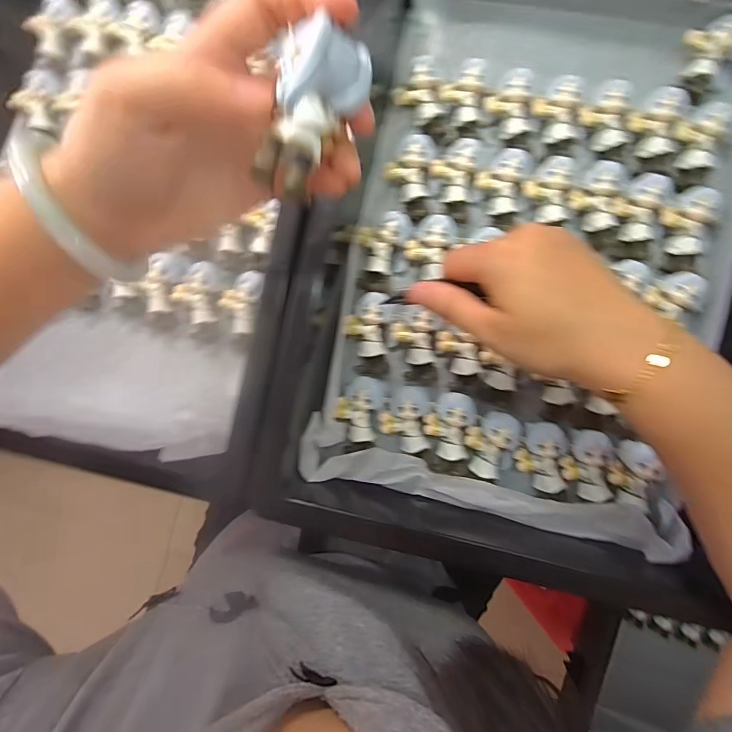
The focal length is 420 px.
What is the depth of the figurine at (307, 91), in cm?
15.3
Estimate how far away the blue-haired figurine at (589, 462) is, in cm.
30.8
